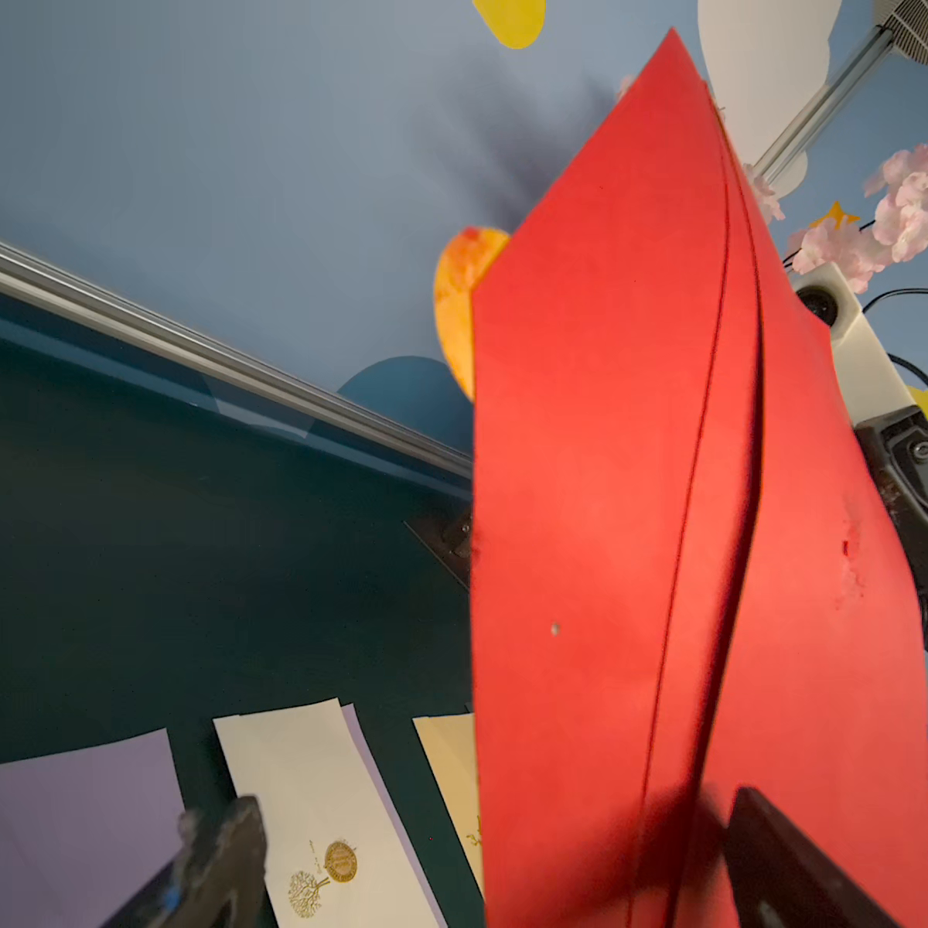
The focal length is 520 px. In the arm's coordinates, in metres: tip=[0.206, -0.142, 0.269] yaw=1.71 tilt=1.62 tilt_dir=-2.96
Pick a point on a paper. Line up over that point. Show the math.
Paper: at (648, 481)
Going straight down, the gripper lands at: (497, 800)
Error right in the image ≈ -0.012 m, after correcting for the viewing angle (in raw pixels, the point is right of the landing spot)
Error up in the image ≈ 0.019 m
Image right, in the arm's axes = (cos(yaw), sin(yaw)) = (cos(1.71), sin(1.71)) = (-0.139, 0.990)
Image up, in the arm's axes = (-sin(yaw), cos(yaw)) = (-0.990, -0.139)
Move = error right * image right + error up * image up = -0.012 * (-0.139, 0.990) + 0.019 * (-0.990, -0.139) = (-0.017, -0.015) m
Goal = tip + move = (0.206, -0.142) + (-0.017, -0.015) = (0.189, -0.157) m
Length of the move = sqrt((-0.017)^2 + (-0.015)^2) = 0.023 m
Lined up before moving (within 0.02 m)? 0.023 >= 0.02, so no
